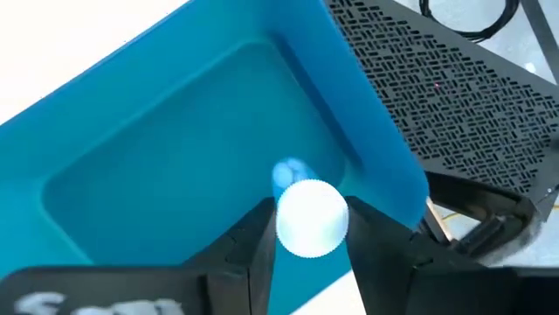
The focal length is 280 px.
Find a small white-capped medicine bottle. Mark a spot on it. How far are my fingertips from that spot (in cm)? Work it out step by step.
Where the fingertips would meet: pixel (308, 207), depth ≈ 10.9 cm
Small white-capped medicine bottle: pixel (311, 217), depth ≈ 9.5 cm
Ahead = object depth - fingertip depth = 9.5 - 10.9 = -1.4 cm
Right of the fingertips ≈ 0.0 cm
Down from the fingertips ≈ 0.1 cm
Total distance = √(ahead² + right² + down²) = √((-1.4)² + 0.0² + 0.1²) = 1.4 cm
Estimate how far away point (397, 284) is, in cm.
6.5
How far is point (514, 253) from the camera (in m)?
0.158
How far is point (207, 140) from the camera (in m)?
0.171
